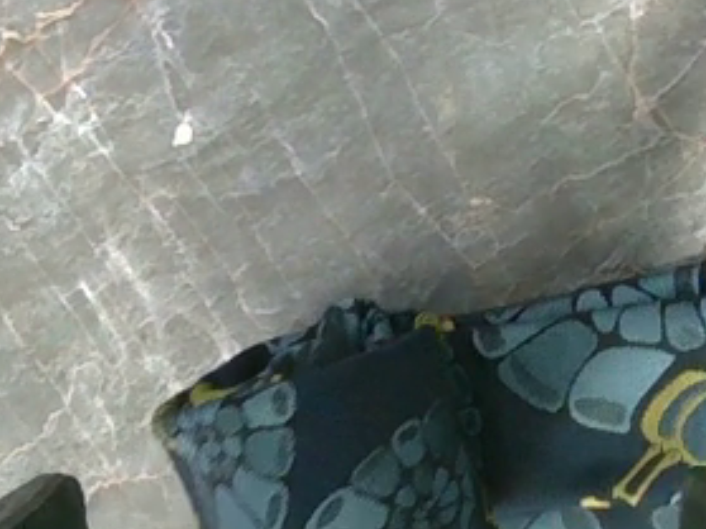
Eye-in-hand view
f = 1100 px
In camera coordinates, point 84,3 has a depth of 20 centimetres.
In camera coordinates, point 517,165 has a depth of 17 centimetres.
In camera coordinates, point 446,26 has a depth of 17 centimetres.
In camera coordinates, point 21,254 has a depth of 23 centimetres.
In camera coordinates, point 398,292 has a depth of 19 centimetres.
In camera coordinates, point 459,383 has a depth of 16 centimetres.
